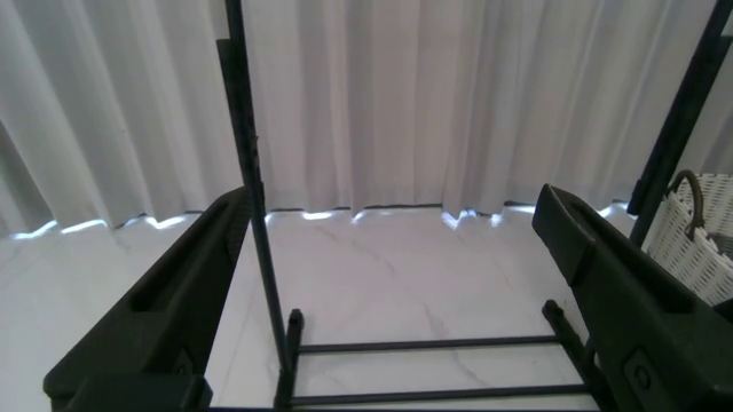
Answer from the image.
- depth of the spot at 566,41: 122 centimetres
- the spot at 272,52 observed depth: 115 centimetres
- measured depth of the spot at 260,89: 121 centimetres
- the spot at 189,155 depth from viewpoint: 137 centimetres
- the spot at 58,37 depth: 111 centimetres
- the spot at 189,155 distance from the spot at 272,52: 51 centimetres
